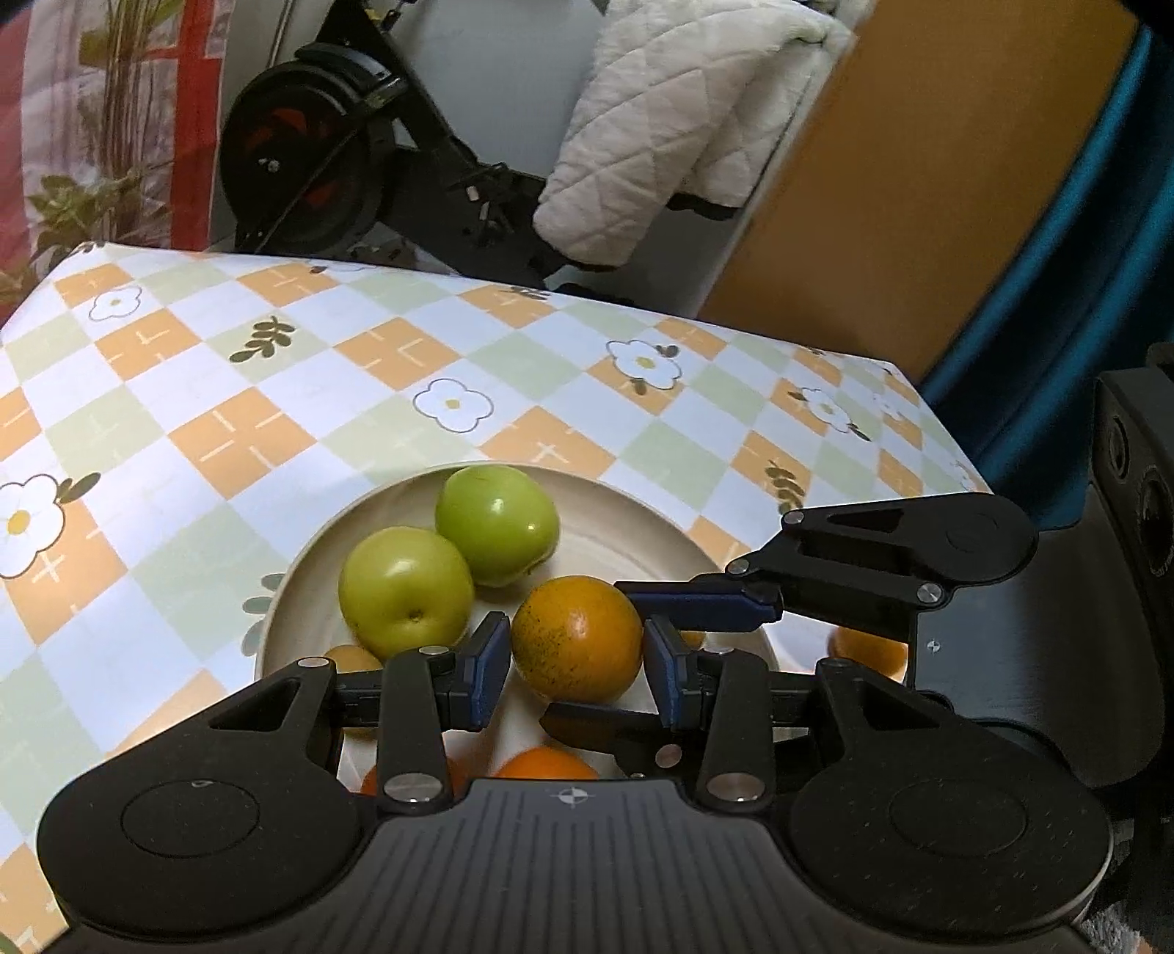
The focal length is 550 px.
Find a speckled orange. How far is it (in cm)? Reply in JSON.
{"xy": [577, 638], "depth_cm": 15.2}
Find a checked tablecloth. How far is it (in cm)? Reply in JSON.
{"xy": [221, 440], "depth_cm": 21.7}
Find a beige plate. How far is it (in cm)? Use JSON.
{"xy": [294, 602], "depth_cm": 16.2}
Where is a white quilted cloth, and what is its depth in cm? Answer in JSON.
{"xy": [661, 132], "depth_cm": 62.8}
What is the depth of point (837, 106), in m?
0.466
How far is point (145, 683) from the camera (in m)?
0.138
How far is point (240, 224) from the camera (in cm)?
104.2
